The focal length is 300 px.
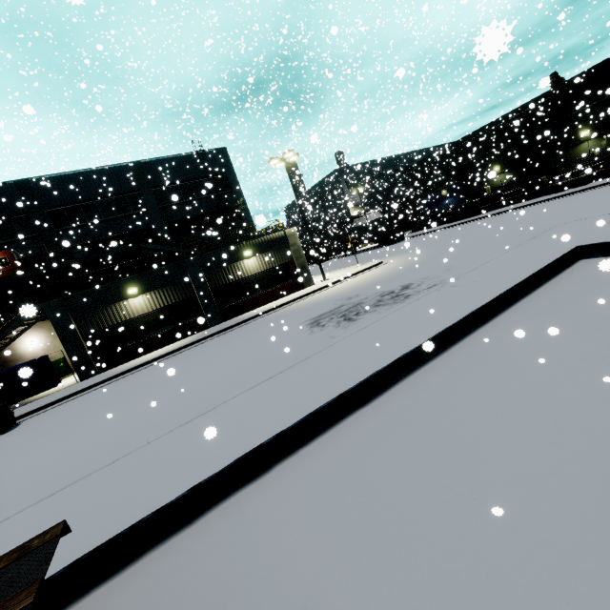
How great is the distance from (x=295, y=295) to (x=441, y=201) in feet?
137

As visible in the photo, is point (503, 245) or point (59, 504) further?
point (503, 245)

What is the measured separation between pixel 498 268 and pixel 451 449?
8.30m

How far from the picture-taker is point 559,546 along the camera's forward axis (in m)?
2.64

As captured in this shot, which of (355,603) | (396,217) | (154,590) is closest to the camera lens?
(355,603)

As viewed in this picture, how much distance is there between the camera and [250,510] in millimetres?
4270

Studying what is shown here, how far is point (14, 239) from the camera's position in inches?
904

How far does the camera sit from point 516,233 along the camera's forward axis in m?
17.3

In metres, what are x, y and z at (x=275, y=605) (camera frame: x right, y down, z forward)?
(-0.28, 2.93, 2.97)

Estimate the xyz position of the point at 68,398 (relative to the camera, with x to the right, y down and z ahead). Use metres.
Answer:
(-11.78, 4.67, 15.17)

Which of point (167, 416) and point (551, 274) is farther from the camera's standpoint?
point (551, 274)

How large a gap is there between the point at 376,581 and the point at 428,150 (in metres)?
76.6

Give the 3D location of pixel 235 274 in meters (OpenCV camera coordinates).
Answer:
(-5.09, -2.21, 22.45)

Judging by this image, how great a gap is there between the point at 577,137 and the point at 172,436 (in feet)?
133

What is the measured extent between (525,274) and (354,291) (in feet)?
30.1

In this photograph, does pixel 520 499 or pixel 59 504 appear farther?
pixel 59 504

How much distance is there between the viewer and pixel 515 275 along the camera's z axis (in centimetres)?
884

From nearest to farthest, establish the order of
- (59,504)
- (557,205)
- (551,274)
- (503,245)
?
(59,504) → (551,274) → (503,245) → (557,205)

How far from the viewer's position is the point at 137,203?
87.9 feet

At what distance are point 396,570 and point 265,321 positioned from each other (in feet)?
49.4

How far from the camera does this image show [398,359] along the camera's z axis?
6266 mm

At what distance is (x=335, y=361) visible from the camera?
285 inches

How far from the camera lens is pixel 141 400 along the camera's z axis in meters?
10.7
